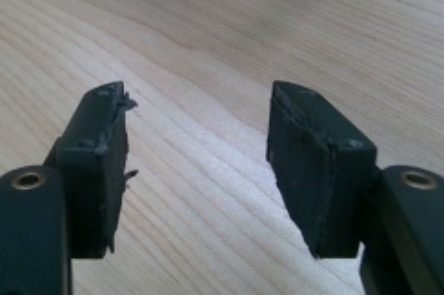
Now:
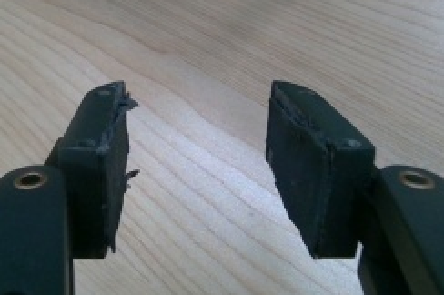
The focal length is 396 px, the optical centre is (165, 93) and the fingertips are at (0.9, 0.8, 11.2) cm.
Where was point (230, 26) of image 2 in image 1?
[261, 22]
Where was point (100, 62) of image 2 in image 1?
[127, 58]
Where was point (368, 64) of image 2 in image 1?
[408, 62]
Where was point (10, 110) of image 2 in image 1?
[33, 104]
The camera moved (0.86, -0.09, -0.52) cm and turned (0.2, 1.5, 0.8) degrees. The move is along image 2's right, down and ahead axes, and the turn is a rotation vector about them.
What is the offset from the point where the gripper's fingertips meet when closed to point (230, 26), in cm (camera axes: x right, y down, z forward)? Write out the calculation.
In image 1: (261, 22)
Lens distortion: small
Corrected for the turn = (261, 22) rotated by (-0.2, -1.5, -0.8) degrees = (249, 23)
Disparity in x = 249 - 230 = 19 px
Pixels from centre = 249 - 165 = 84 px
Depth = (focal length × move right - pixels from centre × move ahead) / disparity = (396 × 0.86 - 84 × (-0.52)) / 19 = (340.56 - (-43.68)) / 19 = 384.24 / 19 = 20.2 cm
Right of the camera = (x - centre x) × depth / focal length = (230 - 165) × 20.2 / 396 = 3.3 cm
Down from the camera = (y - centre y) × depth / focal length = (26 - 93) × 20.2 / 396 = -3.4 cm
Offset = (right, down, depth) - fingertips = (3.3, -3.4, 20.2) - (0.9, 0.8, 11.2) = (2.4, -4.2, 9.0) cm
Between the fingers? no
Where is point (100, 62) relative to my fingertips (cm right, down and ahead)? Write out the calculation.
In image 1: (127, 58)
Lens distortion: small
Corrected for the turn = (127, 58) rotated by (-0.2, -1.5, -0.8) degrees = (116, 60)
Disparity in x = 116 - 100 = 16 px
Pixels from centre = 116 - 165 = -49 px
Depth = (focal length × move right - pixels from centre × move ahead) / disparity = (396 × 0.86 - (-49) × (-0.52)) / 16 = (340.56 - 25.48) / 16 = 315.08 / 16 = 19.7 cm
Right of the camera = (x - centre x) × depth / focal length = (100 - 165) × 19.7 / 396 = -3.2 cm
Down from the camera = (y - centre y) × depth / focal length = (62 - 93) × 19.7 / 396 = -1.5 cm
Offset = (right, down, depth) - fingertips = (-3.2, -1.5, 19.7) - (0.9, 0.8, 11.2) = (-4.1, -2.3, 8.5) cm
Between the fingers? no
